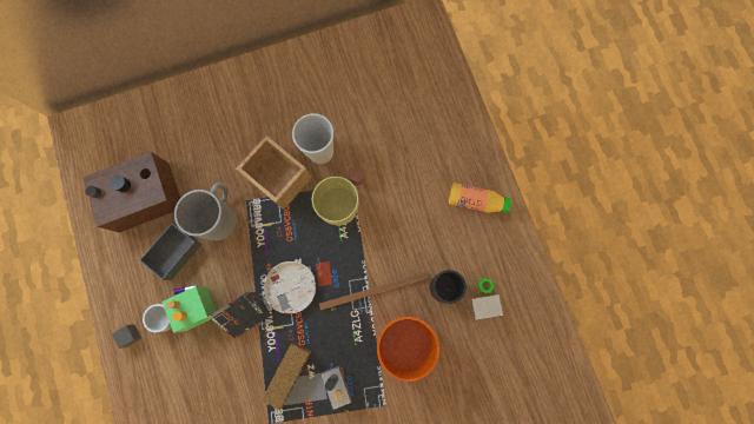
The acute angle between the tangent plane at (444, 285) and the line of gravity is 90 degrees.
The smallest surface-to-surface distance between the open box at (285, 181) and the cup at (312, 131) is 19 millimetres.
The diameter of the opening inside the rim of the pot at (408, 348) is 98 millimetres.
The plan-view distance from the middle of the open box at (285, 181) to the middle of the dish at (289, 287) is 218 millimetres.
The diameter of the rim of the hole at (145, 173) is 20 millimetres.
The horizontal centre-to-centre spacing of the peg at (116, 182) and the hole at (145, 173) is 44 millimetres.
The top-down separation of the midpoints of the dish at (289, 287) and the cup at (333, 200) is 181 millimetres.
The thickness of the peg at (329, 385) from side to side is 17 millimetres.
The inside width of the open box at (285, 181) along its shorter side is 71 millimetres.
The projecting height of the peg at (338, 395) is 8 millimetres.
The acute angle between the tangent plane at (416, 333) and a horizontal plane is 1 degree.
